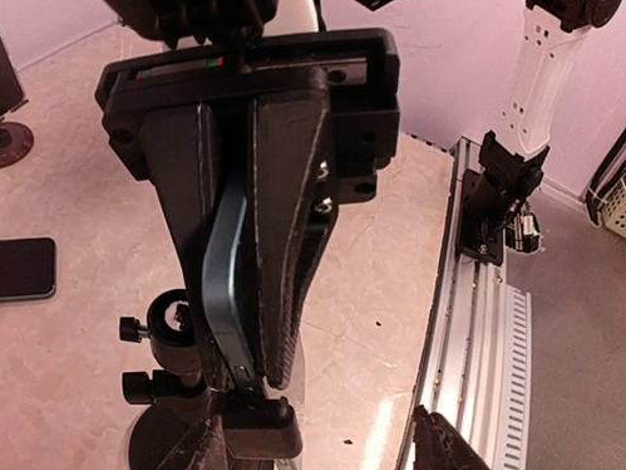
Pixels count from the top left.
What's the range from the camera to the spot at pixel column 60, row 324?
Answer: 0.349m
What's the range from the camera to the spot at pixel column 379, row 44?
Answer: 0.127m
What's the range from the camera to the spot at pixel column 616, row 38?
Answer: 0.562m
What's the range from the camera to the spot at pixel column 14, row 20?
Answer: 0.536m
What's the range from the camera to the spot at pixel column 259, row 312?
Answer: 0.108m
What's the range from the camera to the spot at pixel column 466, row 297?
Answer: 0.504m
